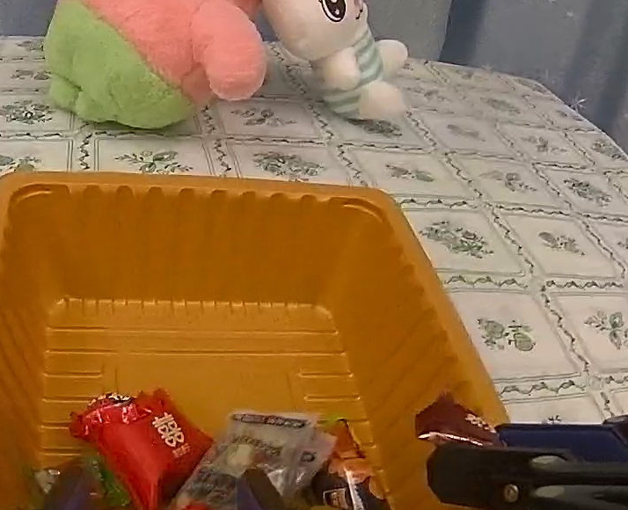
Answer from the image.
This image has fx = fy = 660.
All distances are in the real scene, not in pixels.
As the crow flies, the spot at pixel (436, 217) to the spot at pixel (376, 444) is 8 inches.
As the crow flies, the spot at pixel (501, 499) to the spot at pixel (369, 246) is 8 inches.
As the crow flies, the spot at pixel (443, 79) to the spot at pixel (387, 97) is 9 inches.
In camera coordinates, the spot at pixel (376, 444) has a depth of 12 inches.
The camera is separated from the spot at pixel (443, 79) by 29 inches.
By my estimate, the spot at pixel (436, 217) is 19 inches from the camera.
